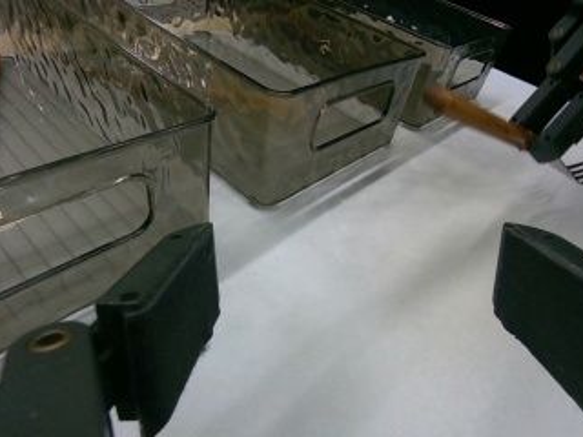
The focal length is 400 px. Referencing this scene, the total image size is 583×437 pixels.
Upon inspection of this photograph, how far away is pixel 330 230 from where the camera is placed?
0.237 m

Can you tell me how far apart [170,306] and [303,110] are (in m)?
0.156

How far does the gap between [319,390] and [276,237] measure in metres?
0.090

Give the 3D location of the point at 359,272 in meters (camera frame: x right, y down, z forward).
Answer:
(0.038, 0.030, 0.216)

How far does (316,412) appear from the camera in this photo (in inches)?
6.18

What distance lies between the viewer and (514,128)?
209mm

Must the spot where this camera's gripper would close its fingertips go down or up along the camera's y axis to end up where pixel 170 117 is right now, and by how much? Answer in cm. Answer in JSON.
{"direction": "up", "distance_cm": 5.6}

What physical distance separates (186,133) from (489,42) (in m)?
0.326

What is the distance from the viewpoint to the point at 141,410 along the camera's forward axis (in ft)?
0.226

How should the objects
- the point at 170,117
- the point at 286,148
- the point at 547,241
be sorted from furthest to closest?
the point at 286,148 > the point at 170,117 > the point at 547,241

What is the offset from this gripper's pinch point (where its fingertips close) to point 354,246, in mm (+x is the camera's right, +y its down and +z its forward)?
(18, 9, 118)

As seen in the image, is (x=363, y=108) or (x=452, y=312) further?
(x=363, y=108)

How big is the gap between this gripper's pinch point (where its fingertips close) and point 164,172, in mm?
91

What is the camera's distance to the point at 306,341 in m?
0.180

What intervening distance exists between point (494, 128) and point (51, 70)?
288mm

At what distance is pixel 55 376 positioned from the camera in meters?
0.055

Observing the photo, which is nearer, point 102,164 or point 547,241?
point 547,241

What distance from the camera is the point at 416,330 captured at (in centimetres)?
19.2

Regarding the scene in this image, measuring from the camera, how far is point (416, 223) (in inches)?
10.03

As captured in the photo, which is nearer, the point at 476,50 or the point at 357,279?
the point at 357,279

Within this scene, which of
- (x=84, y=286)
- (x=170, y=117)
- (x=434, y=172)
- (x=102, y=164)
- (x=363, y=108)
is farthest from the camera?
(x=363, y=108)

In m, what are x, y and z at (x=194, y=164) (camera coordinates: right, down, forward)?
(-0.041, -0.023, 0.173)

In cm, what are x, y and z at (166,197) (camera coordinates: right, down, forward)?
(-5.3, -0.9, 17.4)

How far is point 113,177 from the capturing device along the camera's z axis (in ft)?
0.482

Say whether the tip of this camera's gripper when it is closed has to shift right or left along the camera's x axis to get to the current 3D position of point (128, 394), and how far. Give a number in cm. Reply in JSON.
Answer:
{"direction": "left", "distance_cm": 4.6}

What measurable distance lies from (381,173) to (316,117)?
0.091 m

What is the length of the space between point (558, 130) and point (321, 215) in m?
0.143
